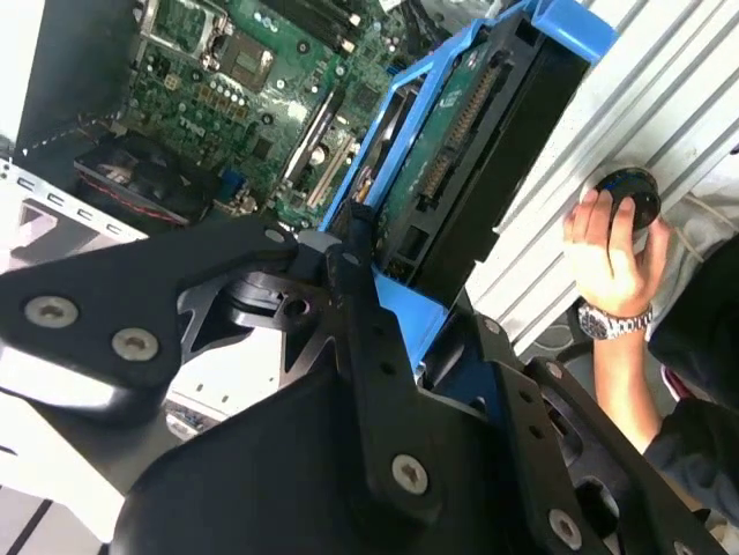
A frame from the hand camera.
Prompt: How far back from the lens is the point at <572, 120>? Roughly is fine.
Response: 452 mm

Prompt: For my depth test, please say which of the circuit board at <244, 94> and the disk at <463, 175> is the farther object.
Response: The circuit board

Prompt: Tell me the distance from the viewpoint to the point at <298, 134>. Roughly is fine.
Response: 452 mm

Prompt: i need the depth for the point at <501, 429>
Roughly is fine.
Response: 85 mm

Prompt: Depth difference? the point at <326, 74> vs. the point at <448, 377>. Roughly is fine.
Response: 303 mm

Prompt: The point at <122, 174> or the point at <702, 428>: which one is farther away from the camera?
Response: The point at <702, 428>

